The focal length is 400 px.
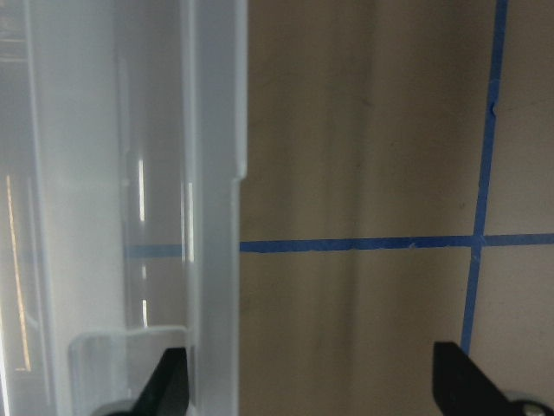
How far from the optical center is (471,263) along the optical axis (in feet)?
1.184

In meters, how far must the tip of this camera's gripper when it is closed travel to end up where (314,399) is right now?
0.232

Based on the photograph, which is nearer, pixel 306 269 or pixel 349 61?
pixel 349 61

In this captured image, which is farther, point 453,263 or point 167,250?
point 453,263

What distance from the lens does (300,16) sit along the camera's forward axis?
0.980 ft

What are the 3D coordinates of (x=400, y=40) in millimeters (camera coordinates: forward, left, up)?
(314, -93, 130)

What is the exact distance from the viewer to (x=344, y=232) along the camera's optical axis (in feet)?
1.102

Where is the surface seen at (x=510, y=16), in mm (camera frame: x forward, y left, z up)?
(324, -186, 154)

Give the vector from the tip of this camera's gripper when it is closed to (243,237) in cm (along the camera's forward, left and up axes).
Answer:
(16.3, 4.2, 3.4)

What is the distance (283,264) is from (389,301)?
0.103 m

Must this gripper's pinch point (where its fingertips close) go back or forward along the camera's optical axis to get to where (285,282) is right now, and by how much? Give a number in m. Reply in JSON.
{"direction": "forward", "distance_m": 0.175}

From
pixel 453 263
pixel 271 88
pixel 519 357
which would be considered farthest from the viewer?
pixel 519 357

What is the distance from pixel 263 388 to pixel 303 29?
298mm

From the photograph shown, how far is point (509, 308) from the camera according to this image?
0.376 m

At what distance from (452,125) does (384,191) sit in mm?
79

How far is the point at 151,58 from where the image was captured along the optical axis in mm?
283

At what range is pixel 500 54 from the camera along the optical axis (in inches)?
12.96

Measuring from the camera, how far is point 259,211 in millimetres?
321

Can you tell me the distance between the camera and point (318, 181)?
0.324 m

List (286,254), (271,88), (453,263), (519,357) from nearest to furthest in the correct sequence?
(271,88) < (286,254) < (453,263) < (519,357)

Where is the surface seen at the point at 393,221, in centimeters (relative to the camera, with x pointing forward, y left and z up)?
(34.1, -9.5, -1.4)

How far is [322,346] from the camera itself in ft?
1.154

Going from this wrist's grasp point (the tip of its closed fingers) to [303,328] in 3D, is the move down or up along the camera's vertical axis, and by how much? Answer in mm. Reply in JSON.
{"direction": "down", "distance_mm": 46}

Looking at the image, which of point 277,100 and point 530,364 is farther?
point 530,364

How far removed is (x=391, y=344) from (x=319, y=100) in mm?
225

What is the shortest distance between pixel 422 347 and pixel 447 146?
0.184m

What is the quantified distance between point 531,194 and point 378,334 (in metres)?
0.186
